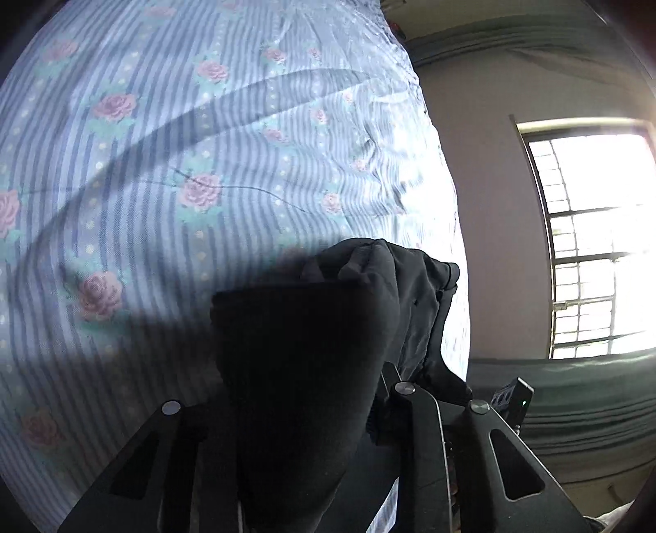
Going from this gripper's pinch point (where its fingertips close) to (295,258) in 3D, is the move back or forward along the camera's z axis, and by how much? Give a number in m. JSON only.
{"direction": "forward", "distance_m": 0.033}

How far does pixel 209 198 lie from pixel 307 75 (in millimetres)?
174

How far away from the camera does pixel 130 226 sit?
3.44 inches

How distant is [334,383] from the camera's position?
66mm

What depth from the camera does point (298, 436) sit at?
0.199 feet

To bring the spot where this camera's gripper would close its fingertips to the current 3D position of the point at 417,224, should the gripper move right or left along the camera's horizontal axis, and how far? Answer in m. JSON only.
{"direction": "right", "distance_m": 0.136}

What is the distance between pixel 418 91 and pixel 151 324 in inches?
33.40

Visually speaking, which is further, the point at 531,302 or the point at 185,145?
the point at 531,302

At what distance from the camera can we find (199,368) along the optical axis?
103 mm

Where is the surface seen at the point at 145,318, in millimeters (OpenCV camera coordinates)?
(-80, 18, 90)

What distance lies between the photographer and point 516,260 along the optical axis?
3.800ft

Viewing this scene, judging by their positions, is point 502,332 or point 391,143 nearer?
point 391,143

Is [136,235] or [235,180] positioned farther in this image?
[235,180]

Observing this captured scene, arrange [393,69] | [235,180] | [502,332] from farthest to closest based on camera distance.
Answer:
[502,332] > [393,69] > [235,180]

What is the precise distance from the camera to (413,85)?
534 mm

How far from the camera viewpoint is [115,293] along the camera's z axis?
0.264 feet

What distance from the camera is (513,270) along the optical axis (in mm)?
1178

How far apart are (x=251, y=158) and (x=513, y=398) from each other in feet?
1.110

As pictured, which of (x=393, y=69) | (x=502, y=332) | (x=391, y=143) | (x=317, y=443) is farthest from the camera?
(x=502, y=332)

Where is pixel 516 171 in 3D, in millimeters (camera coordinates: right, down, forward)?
(1149, -641, 1083)

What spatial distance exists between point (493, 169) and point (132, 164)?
1.681 m

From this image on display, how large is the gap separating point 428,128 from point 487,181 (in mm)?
1010

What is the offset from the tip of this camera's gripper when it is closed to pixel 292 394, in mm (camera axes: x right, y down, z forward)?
(-9, -2, -66)

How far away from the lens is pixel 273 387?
0.064m

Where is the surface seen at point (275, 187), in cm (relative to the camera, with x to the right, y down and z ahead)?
(-3.2, -5.9, 15.5)

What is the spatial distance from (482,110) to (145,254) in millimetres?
1864

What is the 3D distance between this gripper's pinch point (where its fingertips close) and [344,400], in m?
0.065
